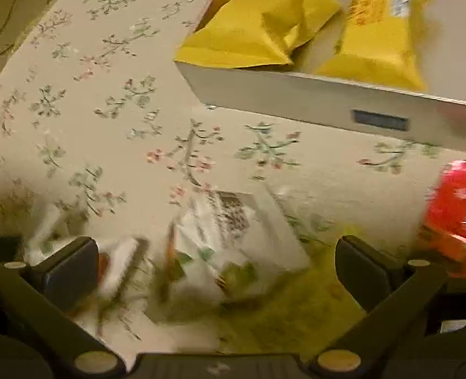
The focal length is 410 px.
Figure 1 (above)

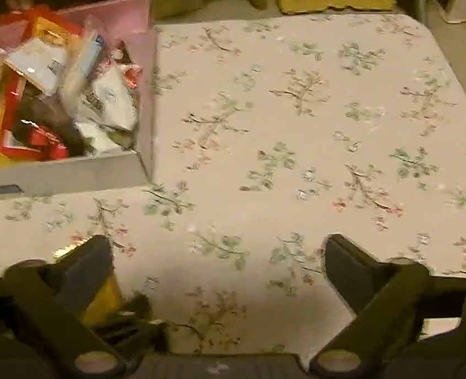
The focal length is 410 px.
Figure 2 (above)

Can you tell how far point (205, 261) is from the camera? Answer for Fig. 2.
around 11.4 in
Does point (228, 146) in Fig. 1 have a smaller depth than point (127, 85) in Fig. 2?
yes
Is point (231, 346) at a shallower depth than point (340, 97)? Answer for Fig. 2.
yes
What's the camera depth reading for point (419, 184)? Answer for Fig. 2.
around 12.1 in
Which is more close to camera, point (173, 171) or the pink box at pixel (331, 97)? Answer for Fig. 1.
the pink box at pixel (331, 97)
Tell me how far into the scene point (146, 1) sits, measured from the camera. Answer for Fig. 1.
around 13.7 in
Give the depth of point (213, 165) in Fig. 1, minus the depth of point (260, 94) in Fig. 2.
-4.3 in
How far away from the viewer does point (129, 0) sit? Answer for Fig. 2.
around 14.8 in
